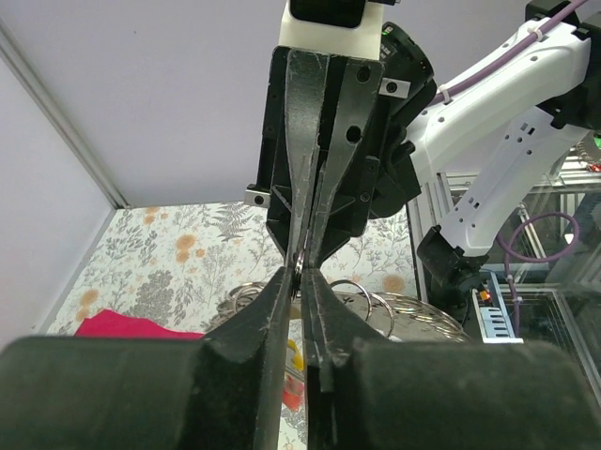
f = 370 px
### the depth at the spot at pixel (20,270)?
about 69.1 cm

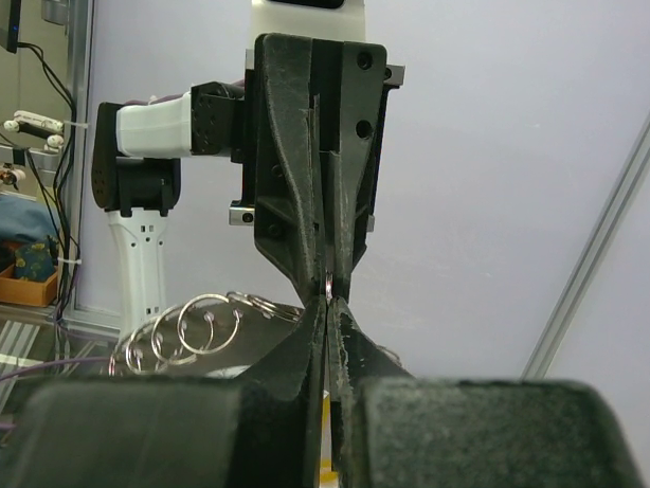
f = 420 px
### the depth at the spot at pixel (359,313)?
about 88.5 cm

